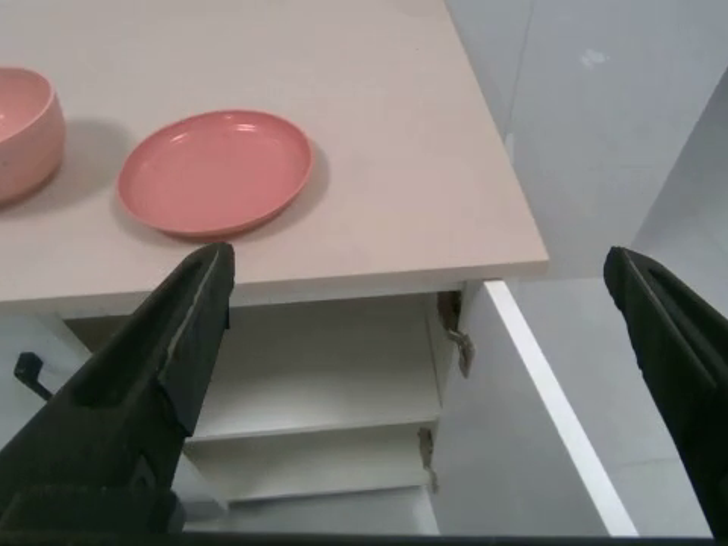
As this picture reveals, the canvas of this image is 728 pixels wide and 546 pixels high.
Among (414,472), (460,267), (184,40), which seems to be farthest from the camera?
(414,472)

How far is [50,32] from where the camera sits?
2.252 ft

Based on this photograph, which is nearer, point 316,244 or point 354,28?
point 316,244

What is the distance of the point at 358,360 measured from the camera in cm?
75.4

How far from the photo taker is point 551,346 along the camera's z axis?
119.8 centimetres

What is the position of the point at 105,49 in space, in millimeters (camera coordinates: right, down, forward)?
(-335, -290, 651)

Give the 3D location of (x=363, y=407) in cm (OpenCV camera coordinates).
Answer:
(-0.2, 19.2, 70.9)

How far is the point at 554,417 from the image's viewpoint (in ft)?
1.114

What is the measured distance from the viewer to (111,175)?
0.474 meters

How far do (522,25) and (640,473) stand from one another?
92.3 centimetres

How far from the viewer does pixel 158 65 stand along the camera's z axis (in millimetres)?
619

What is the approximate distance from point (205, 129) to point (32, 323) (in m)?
0.234

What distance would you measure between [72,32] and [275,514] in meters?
0.884

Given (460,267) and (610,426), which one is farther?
(610,426)

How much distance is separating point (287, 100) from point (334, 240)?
0.756 ft

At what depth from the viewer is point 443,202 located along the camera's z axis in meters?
0.445

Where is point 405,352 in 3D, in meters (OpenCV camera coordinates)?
(0.063, 0.122, 0.759)

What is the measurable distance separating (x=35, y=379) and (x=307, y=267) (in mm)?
287

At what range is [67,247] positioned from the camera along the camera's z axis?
0.413m

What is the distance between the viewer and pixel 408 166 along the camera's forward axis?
478mm

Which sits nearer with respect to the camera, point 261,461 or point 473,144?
point 473,144

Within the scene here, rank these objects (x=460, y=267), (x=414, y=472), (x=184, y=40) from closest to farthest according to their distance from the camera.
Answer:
(x=460, y=267) < (x=184, y=40) < (x=414, y=472)

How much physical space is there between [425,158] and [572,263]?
3.506 feet
